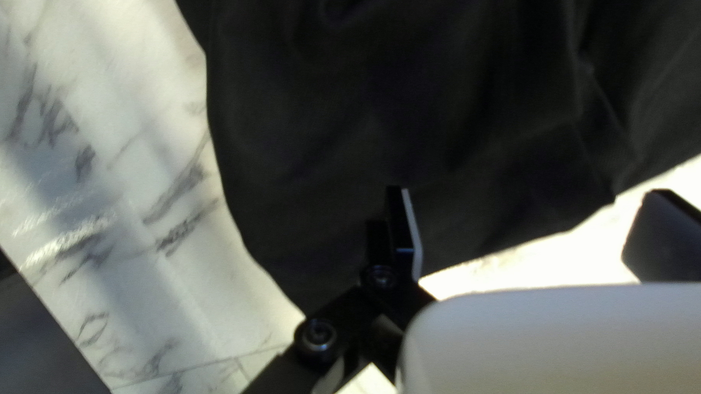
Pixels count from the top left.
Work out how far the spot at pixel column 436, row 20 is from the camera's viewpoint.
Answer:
16.4 cm
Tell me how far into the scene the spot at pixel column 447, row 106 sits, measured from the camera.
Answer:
17.7 cm
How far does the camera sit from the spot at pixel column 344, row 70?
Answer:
18.1 cm
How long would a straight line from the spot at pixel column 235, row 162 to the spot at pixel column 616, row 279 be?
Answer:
19.5 cm
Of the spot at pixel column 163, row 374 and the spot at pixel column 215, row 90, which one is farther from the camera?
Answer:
the spot at pixel column 163, row 374
